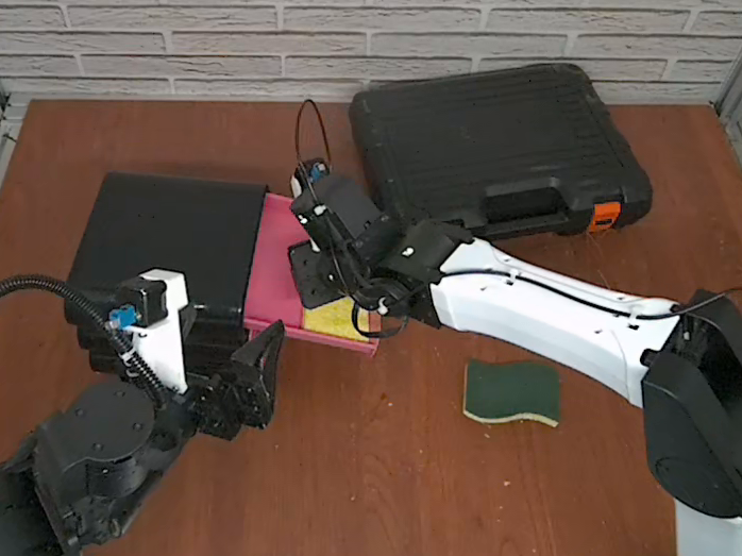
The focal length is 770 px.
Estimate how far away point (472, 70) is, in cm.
123.8
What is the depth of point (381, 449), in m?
0.891
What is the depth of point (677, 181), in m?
1.155
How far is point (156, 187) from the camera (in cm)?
90.2
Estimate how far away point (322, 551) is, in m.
0.819
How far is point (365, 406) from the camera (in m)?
0.918
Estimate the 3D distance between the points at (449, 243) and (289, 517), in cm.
39.4
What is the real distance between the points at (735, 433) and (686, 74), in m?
0.859
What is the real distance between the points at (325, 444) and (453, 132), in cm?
46.4
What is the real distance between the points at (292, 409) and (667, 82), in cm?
80.7
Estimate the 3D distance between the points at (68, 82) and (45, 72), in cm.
3.8
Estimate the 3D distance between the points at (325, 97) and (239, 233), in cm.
47.0
